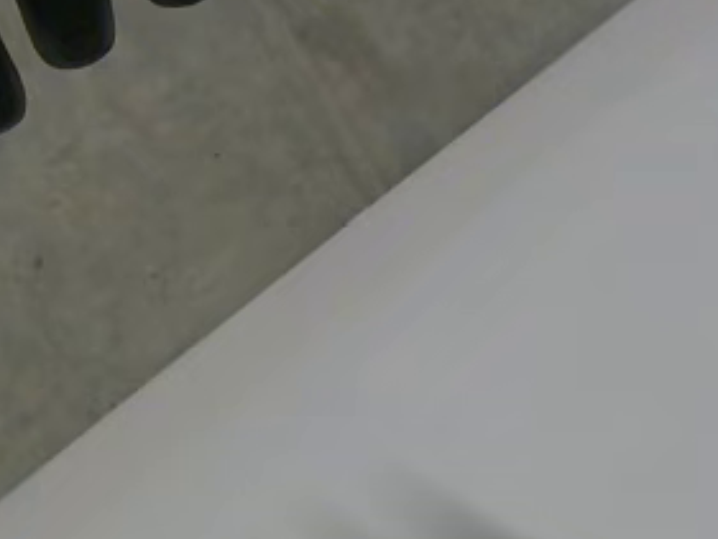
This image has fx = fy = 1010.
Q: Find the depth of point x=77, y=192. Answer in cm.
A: 62 centimeters
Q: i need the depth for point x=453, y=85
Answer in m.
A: 0.71 meters
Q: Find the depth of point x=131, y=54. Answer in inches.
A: 25 inches
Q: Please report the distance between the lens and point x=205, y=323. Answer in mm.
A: 655 millimeters
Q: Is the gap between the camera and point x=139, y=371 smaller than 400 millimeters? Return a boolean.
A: false
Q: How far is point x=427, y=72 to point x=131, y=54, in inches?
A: 8 inches
